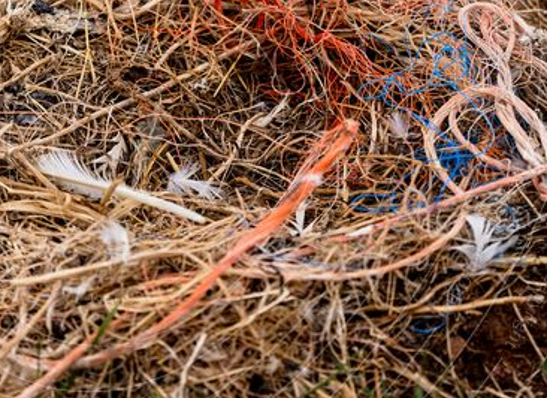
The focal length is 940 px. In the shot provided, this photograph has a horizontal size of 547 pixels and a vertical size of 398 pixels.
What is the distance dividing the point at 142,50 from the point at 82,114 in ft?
0.83

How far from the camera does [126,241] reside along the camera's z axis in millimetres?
2174

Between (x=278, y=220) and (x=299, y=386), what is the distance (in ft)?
1.27

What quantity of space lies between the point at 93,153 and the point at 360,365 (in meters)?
0.87

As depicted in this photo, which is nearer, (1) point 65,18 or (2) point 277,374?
(2) point 277,374

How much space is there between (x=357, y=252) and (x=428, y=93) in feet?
2.06

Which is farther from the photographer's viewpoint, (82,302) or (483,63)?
(483,63)

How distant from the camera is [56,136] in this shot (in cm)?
237

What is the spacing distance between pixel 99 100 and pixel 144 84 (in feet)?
0.44

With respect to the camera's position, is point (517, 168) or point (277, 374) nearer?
point (277, 374)

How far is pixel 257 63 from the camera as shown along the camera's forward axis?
2660 millimetres

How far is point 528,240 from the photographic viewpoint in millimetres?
2363

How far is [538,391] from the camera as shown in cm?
218

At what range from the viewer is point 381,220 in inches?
90.5

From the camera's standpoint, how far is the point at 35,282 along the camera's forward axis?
2094 mm

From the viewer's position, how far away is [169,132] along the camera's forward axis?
2490 mm

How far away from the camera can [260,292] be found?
214 cm

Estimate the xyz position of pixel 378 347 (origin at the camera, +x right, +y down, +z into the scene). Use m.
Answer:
(0.23, 0.33, 2.15)

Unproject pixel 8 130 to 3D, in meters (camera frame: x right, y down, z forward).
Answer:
(-0.69, -0.18, 2.40)

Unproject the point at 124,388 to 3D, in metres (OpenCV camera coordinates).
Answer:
(-0.32, 0.41, 2.05)

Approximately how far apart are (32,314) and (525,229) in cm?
120
